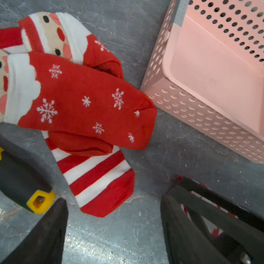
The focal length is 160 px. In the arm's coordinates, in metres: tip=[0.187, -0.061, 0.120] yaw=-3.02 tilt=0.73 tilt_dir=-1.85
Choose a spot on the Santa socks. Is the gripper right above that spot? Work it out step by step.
Santa socks: pixel (80, 99)
Spot straight below the gripper: (84, 179)
Error right in the picture ≈ -0.012 m
Error up in the picture ≈ 0.086 m
Picture right, in the arm's axes = (cos(yaw), sin(yaw)) = (cos(-3.02), sin(-3.02)) = (-0.993, -0.121)
Picture up, in the arm's axes = (-sin(yaw), cos(yaw)) = (0.121, -0.993)
Move = error right * picture right + error up * picture up = -0.012 * (-0.993, -0.121) + 0.086 * (0.121, -0.993) = (0.022, -0.084) m
Goal = tip + move = (0.187, -0.061) + (0.022, -0.084) = (0.209, -0.145) m
Length of the move = sqrt(0.022^2 + (-0.084)^2) = 0.087 m
Lined up (within 0.02 m)? 0.087 >= 0.02, so no
